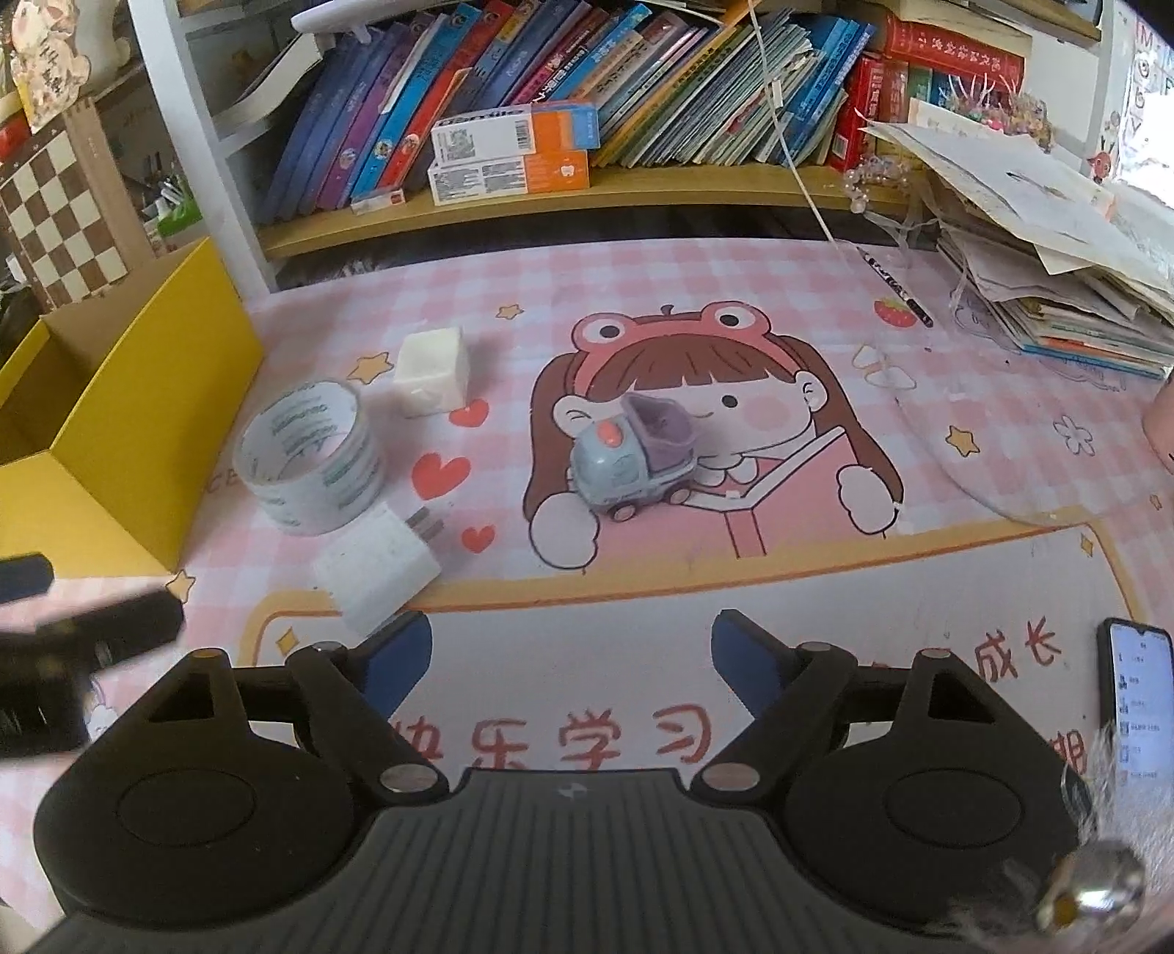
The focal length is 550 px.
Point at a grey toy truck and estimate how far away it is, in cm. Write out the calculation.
Position in the image: (635, 463)
Edge pixels: (576, 493), (689, 414)
Size in pixels = sqrt((689 - 576)^2 + (493 - 414)^2) = 138 px
Real size ≈ 6.7 cm
Depth = focal length * real size / size in pixels = 550 * 6.7 / 138 = 26.7 cm
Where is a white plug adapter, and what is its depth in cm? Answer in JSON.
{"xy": [376, 569], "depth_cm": 23.1}
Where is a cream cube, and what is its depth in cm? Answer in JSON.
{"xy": [431, 371], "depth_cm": 31.1}
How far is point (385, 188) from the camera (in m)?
0.470
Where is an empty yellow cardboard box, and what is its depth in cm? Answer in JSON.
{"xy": [133, 412], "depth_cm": 23.9}
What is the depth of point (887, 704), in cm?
7.3
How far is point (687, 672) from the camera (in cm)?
21.7
